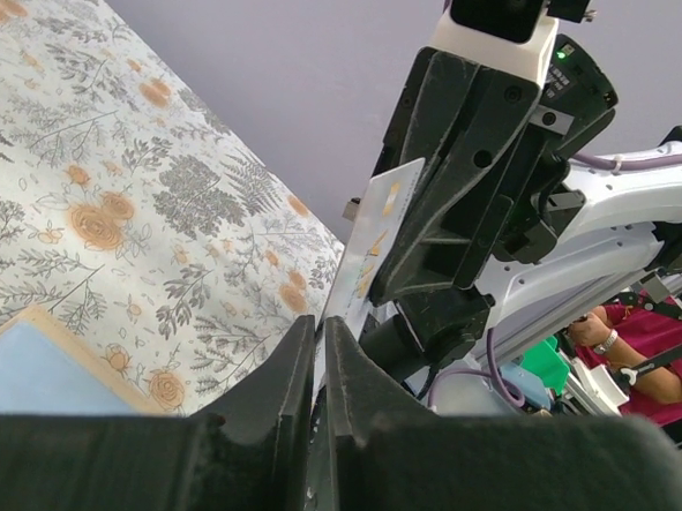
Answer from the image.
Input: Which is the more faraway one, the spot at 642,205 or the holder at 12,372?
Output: The spot at 642,205
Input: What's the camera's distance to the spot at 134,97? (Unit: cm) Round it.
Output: 56 centimetres
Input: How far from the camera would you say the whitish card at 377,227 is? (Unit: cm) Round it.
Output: 16 centimetres
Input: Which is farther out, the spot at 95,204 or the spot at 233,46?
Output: The spot at 233,46
